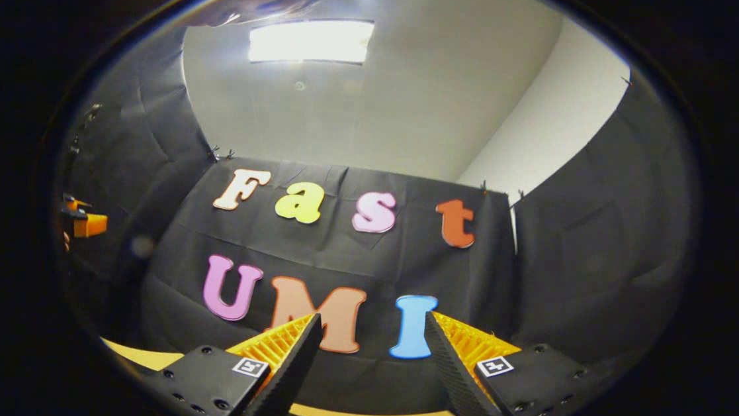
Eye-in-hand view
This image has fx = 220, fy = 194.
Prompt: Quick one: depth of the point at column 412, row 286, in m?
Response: ~0.920 m

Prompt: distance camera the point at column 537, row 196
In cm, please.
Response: ~111.3 cm

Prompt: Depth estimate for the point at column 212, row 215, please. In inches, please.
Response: ~36.0 in

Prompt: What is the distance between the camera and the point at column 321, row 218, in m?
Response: ~1.083 m

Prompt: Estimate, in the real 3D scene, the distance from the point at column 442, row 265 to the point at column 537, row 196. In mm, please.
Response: ~854 mm

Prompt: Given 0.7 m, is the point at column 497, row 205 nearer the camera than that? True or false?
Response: false

